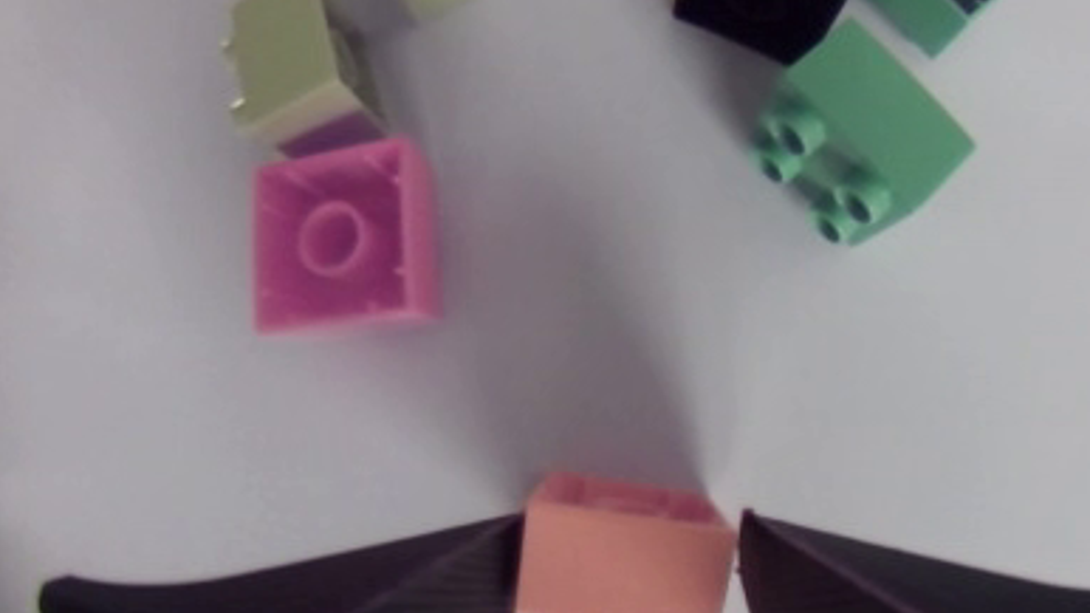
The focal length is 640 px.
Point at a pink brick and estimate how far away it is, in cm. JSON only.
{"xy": [628, 543], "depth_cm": 9.3}
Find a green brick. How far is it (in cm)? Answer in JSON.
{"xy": [859, 139], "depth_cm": 9.6}
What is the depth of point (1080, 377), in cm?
12.7
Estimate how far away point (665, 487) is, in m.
0.117
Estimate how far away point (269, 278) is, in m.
0.100
